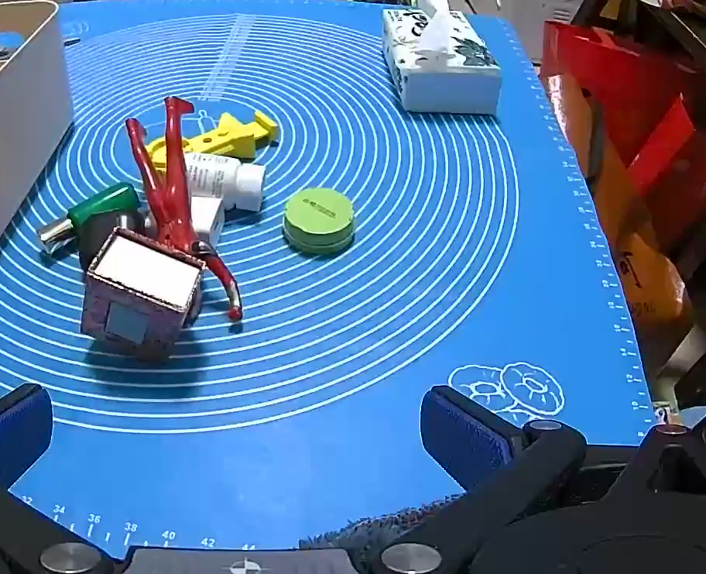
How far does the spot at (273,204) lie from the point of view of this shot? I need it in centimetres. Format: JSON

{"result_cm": 41.4}

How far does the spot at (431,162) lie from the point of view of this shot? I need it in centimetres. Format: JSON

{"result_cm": 46.1}

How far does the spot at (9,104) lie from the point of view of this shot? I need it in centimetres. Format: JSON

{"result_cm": 33.7}

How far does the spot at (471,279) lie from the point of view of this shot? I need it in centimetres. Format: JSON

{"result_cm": 38.0}

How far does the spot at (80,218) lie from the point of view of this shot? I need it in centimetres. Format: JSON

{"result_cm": 36.0}

